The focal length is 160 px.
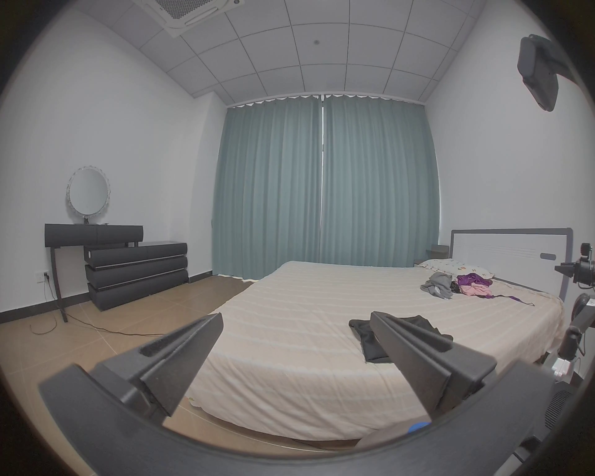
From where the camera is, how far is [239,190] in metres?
2.230

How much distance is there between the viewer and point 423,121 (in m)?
1.708

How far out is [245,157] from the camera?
220.1 cm

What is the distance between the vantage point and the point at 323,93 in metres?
1.936

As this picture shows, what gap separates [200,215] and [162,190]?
64.7 cm

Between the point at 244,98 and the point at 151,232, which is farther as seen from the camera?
the point at 244,98

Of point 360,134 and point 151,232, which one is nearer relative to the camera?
point 151,232

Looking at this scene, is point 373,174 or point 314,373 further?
point 373,174

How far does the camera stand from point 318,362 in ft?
1.142

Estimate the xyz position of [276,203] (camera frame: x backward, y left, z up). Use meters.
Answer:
(-2.135, 0.273, 0.466)

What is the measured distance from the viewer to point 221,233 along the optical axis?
90.46 inches

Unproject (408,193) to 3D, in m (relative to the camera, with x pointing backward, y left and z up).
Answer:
(-1.824, -1.478, 0.593)

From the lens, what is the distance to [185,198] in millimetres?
1871

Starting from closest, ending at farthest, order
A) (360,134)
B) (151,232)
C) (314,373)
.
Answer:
(314,373), (151,232), (360,134)

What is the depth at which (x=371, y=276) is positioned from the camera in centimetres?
122.0

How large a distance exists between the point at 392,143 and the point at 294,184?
150.8 centimetres

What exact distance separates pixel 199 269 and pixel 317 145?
2.399m

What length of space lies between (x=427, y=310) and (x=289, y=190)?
1936 mm

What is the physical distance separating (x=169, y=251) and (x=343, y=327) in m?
2.042

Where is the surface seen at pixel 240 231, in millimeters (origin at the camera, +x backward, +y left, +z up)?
(-2244, 812, 88)

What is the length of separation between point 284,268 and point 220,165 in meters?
1.997

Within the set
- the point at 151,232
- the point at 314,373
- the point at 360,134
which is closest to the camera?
the point at 314,373

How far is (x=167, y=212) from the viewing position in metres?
1.860
